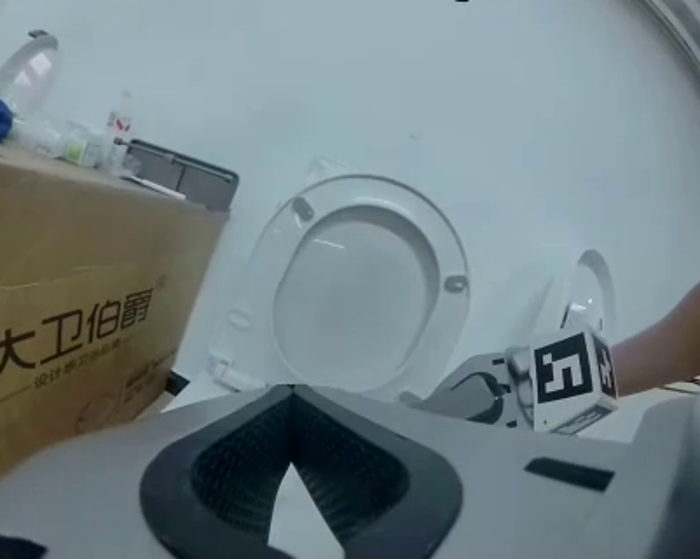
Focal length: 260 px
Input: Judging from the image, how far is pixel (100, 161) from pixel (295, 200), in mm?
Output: 451
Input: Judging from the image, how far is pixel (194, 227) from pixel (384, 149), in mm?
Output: 521
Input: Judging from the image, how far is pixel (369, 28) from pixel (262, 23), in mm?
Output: 322
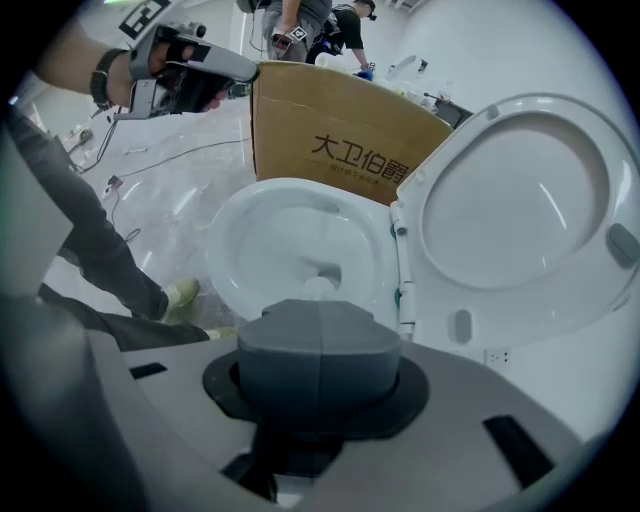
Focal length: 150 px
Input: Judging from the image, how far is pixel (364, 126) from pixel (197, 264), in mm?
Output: 837
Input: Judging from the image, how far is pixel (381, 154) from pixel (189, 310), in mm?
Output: 945
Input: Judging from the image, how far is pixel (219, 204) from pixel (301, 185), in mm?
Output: 625
